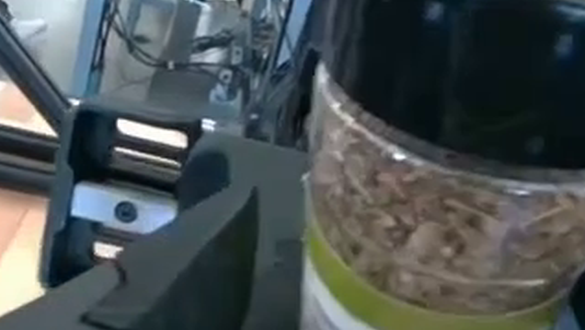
Point (199, 65) appears at a camera distance of 245.5 cm.
Ranking point (374, 185) and point (192, 8) by depth, the farther comes out as point (192, 8).
The camera sees point (407, 48) at a depth of 6.4 cm.
The scene depth at point (539, 133) is 6.3 cm.
Relative to the camera, point (392, 192) sits at a depth of 7.2 cm.
From the lens, point (479, 96) is about 6.2 cm away.
